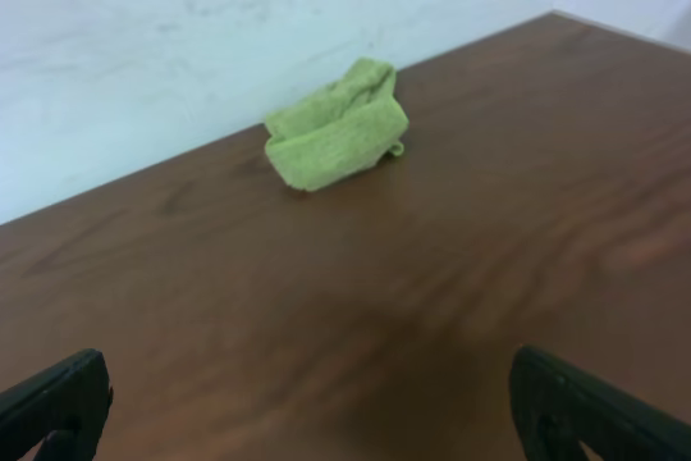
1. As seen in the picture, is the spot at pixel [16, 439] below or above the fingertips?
Below.
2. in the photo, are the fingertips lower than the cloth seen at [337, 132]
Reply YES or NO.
YES.
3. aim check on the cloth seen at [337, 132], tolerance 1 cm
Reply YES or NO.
NO.
